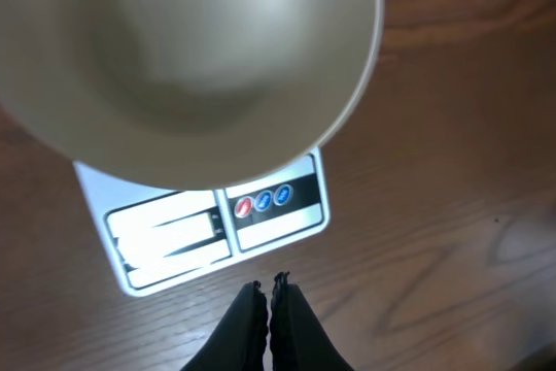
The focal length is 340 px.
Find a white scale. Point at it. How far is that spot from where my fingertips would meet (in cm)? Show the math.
Where the fingertips would meet: at (269, 304), depth ≈ 9.5 cm
White scale: at (177, 235), depth ≈ 21.4 cm
Ahead = object depth - fingertip depth = 21.4 - 9.5 = 11.9 cm
Right of the fingertips ≈ -6.0 cm
Down from the fingertips ≈ -0.2 cm
Total distance = √(ahead² + right² + down²) = √(11.9² + (-6.0)² + (-0.2)²) = 13.3 cm
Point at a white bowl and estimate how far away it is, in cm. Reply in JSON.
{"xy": [183, 92], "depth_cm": 18.9}
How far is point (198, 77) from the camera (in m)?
0.191
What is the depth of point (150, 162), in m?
0.139
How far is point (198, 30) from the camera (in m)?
0.189
